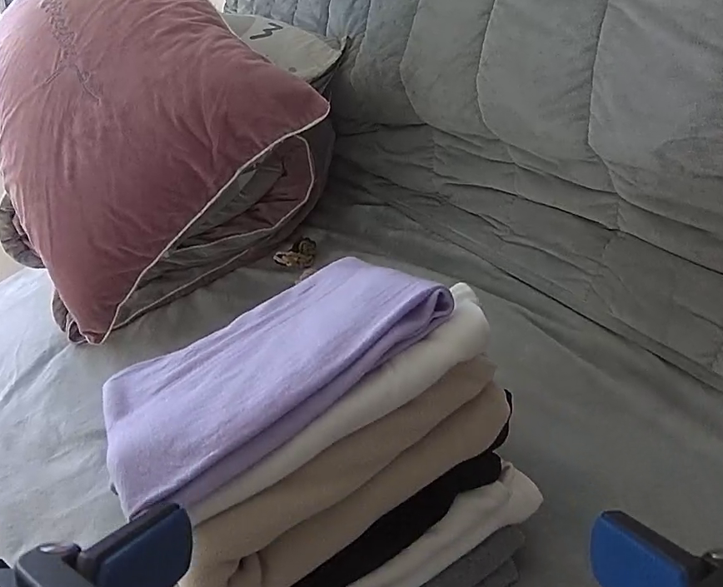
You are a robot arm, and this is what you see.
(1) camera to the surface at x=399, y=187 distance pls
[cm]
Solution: Approximately 82 cm.
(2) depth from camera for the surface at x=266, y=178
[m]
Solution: It's 0.88 m away.
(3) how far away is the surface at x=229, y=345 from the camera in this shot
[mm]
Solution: About 349 mm from the camera.
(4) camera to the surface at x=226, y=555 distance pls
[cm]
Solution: The depth is 26 cm.
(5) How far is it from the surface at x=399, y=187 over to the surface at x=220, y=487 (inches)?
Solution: It's about 24 in.
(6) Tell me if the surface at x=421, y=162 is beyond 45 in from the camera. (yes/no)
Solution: no
